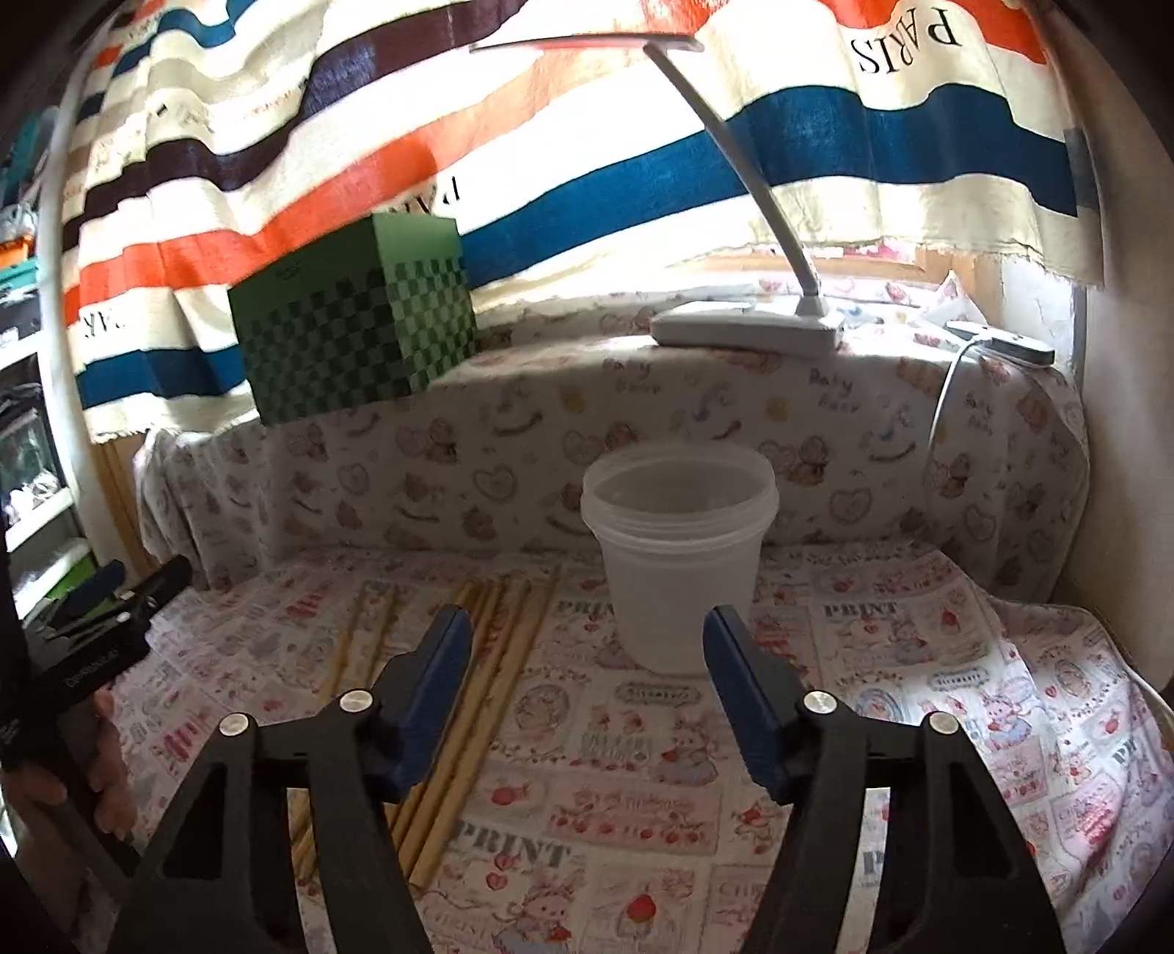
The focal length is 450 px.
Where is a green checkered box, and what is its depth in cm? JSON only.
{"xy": [360, 316], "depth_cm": 26.1}
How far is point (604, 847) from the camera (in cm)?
14.3
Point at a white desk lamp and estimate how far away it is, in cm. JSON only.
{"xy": [756, 326], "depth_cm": 25.1}
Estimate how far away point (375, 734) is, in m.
0.066
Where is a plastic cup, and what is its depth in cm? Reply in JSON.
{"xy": [679, 518], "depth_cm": 18.0}
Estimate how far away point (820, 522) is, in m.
0.300
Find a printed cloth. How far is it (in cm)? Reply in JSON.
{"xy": [617, 826], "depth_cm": 15.2}
